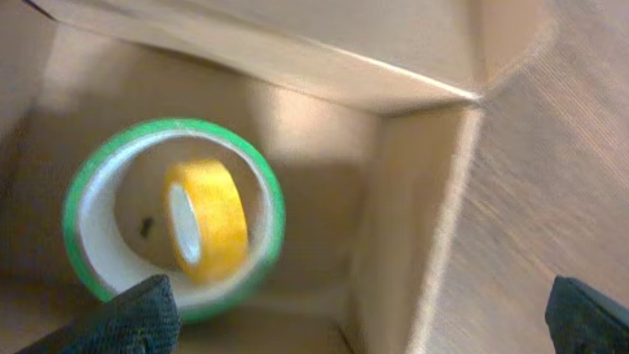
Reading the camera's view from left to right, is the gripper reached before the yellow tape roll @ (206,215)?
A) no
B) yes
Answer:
A)
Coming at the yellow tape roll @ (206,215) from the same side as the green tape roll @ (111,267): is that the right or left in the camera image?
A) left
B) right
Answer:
A)
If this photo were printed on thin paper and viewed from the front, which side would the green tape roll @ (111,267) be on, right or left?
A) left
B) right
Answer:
A)
